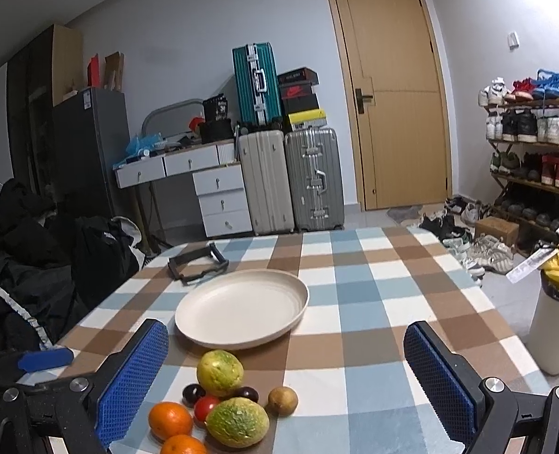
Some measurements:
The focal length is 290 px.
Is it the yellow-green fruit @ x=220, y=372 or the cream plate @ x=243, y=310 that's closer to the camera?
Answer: the yellow-green fruit
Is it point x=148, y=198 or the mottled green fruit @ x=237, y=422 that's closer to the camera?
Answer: the mottled green fruit @ x=237, y=422
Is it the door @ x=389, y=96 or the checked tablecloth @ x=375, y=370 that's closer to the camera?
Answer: the checked tablecloth
